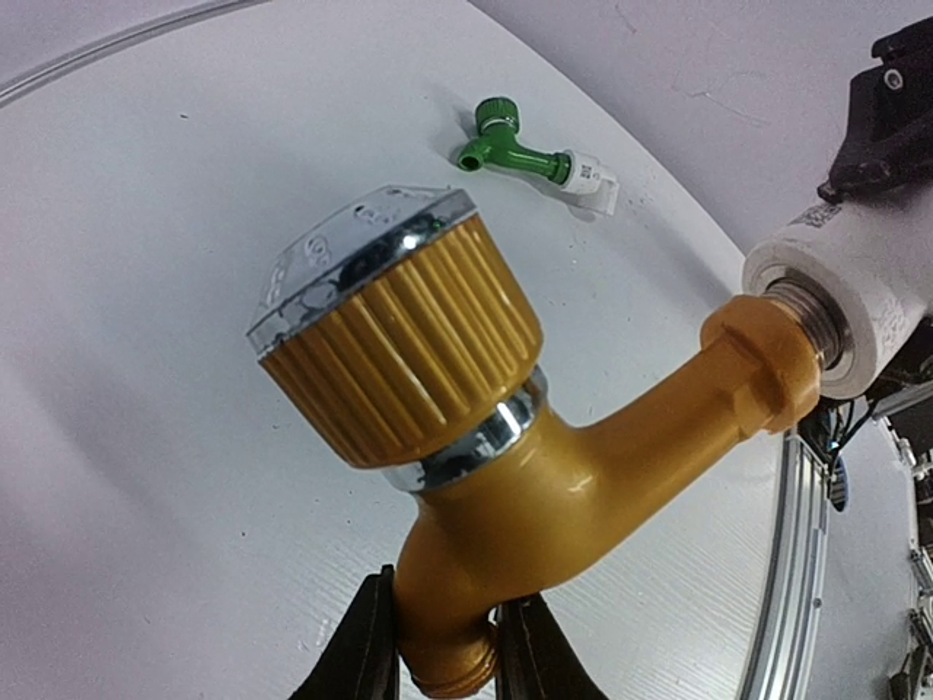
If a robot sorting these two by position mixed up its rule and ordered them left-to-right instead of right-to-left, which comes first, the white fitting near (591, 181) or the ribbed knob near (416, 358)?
the ribbed knob
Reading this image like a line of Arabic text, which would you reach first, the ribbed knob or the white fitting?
the white fitting
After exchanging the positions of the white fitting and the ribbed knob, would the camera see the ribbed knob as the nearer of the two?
no
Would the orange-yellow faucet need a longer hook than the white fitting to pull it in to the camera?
no
